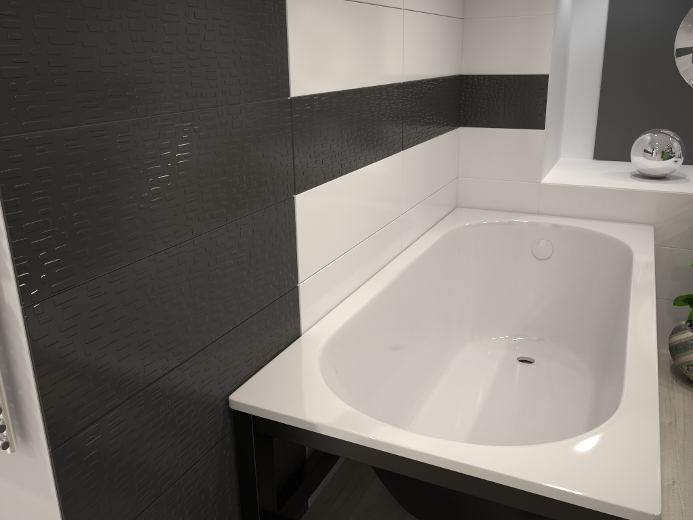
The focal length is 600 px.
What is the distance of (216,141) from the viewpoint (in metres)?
1.41

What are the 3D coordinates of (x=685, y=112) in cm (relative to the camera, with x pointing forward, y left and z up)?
(353, -199, 75)

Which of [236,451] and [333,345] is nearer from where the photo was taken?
[236,451]

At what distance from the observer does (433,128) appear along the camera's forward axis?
2.88 m

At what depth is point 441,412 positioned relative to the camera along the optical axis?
2.58 meters

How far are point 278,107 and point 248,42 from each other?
208mm

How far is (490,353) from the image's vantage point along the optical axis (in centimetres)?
309

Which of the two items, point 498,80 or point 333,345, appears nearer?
point 333,345

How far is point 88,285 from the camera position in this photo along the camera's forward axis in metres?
1.11

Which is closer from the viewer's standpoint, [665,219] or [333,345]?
[333,345]

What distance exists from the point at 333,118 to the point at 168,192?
0.79 m

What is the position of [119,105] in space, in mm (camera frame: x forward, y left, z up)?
(1133, 429, 254)

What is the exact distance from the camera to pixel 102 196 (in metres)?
1.12

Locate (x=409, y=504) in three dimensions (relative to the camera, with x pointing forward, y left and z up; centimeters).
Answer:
(181, -19, -80)

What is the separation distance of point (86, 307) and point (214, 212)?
0.41 metres

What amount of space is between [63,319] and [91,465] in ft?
1.03

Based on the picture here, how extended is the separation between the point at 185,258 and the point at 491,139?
2.29 m

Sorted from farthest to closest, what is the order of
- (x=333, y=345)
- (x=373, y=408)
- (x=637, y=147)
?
(x=637, y=147) > (x=373, y=408) > (x=333, y=345)

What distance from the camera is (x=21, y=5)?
3.07ft

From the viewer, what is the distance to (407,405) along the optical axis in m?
2.49

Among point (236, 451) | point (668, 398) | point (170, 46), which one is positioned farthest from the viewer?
point (668, 398)

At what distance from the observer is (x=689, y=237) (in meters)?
2.96

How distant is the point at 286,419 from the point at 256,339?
27cm
